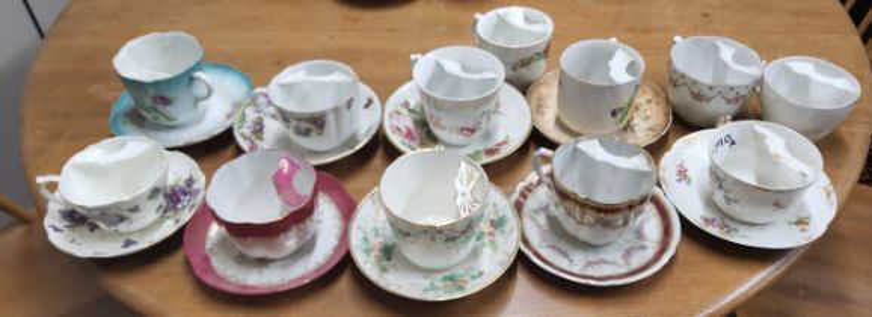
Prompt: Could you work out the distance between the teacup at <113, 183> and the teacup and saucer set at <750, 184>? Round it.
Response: Around 21 inches

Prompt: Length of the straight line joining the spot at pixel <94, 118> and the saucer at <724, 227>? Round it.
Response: Around 24 inches

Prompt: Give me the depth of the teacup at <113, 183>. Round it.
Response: Around 29 inches

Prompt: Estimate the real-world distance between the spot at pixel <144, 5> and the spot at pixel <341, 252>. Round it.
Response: Around 19 inches

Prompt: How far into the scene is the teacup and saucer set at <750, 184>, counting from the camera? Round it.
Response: Around 26 inches

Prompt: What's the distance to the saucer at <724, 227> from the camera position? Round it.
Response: Around 28 inches

